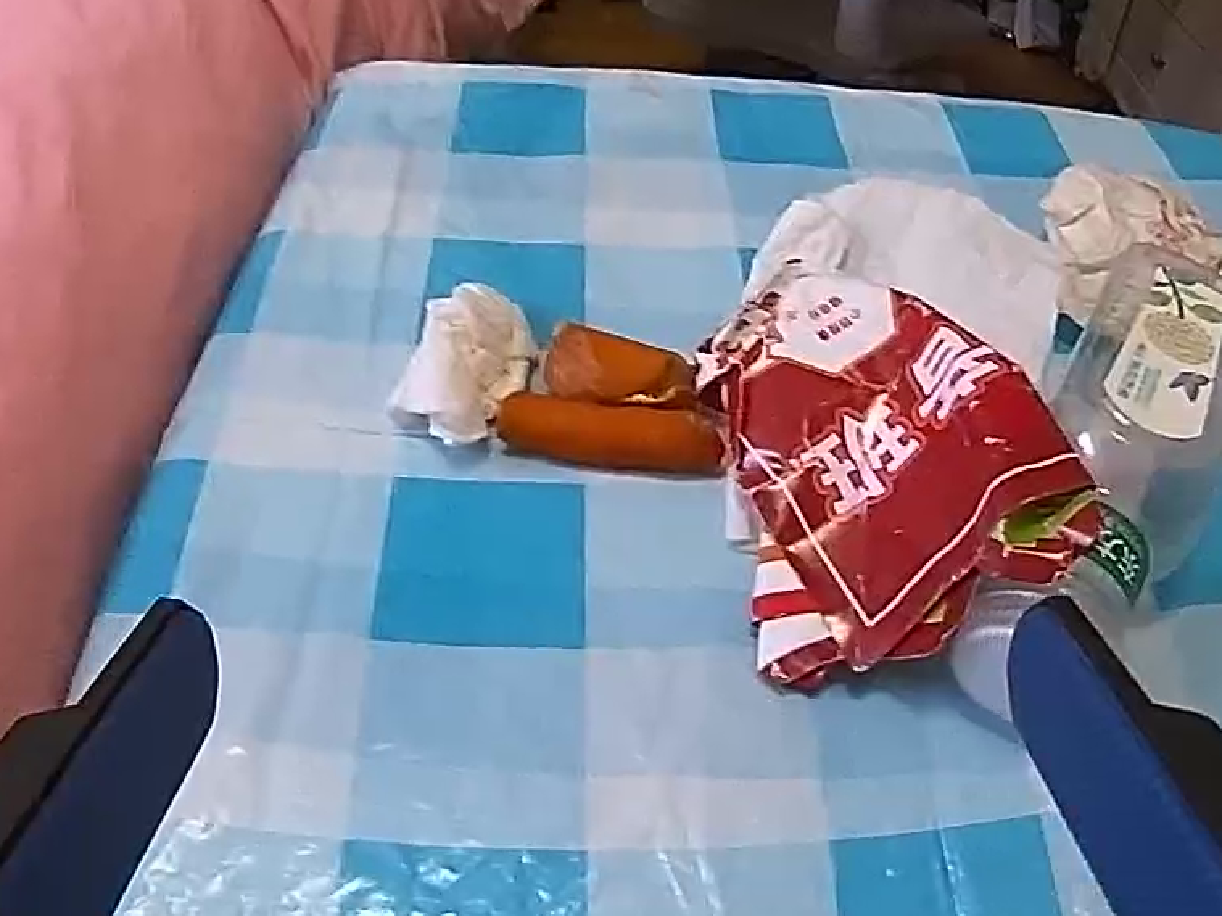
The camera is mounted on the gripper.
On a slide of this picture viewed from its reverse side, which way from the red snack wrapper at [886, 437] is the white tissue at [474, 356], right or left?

right

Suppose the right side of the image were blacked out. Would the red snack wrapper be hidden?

yes

